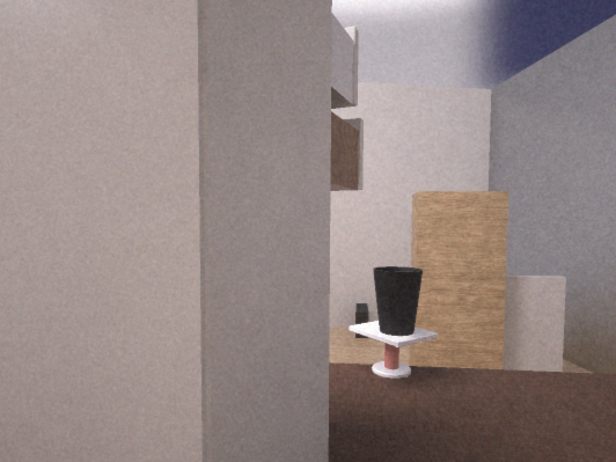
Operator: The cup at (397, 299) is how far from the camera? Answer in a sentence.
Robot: The distance from the camera to the cup at (397, 299) is 595 mm.
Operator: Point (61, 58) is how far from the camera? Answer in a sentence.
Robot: The distance from the camera to point (61, 58) is 248 mm.
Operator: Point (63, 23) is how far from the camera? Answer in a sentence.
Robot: The distance from the camera to point (63, 23) is 247 mm.
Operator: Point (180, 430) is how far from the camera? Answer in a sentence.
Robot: The distance from the camera to point (180, 430) is 214 mm.
